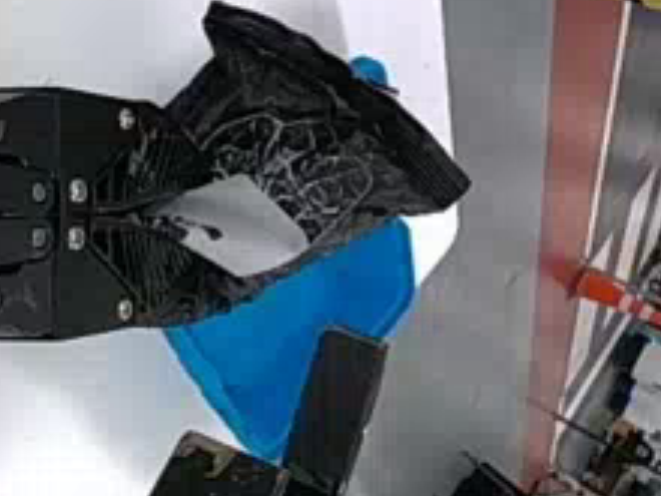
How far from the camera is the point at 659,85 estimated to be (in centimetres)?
455.8

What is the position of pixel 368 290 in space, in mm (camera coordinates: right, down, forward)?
(39, 42, 661)

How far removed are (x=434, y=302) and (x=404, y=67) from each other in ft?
7.986

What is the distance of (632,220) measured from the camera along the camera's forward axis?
587.3cm

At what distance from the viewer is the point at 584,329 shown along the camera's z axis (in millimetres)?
6088

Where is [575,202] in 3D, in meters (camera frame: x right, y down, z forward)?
(1.615, -0.296, 4.125)

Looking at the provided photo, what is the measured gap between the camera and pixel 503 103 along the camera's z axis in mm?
2645

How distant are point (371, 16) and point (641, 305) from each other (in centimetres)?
524.0

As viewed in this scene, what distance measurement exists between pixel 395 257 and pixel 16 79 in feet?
1.214

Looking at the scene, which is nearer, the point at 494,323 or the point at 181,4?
the point at 181,4

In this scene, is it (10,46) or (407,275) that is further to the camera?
(407,275)

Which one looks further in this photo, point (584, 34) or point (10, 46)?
point (584, 34)

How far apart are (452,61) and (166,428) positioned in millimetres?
1891

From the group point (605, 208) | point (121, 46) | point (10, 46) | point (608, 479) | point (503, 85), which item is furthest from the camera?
point (608, 479)

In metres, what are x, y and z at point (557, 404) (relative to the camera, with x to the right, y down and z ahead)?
(2.346, 1.620, 6.568)

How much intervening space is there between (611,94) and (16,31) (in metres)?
3.957

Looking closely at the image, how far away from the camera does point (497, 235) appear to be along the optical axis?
3.269m

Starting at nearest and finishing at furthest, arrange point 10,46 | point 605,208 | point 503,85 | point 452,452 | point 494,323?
point 10,46, point 503,85, point 494,323, point 452,452, point 605,208

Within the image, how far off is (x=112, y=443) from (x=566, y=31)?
2.849 metres

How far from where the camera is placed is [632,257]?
261.66 inches

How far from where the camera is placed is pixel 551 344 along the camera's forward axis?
207.21 inches

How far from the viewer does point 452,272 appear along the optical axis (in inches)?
118.57

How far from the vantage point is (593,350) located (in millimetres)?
6894
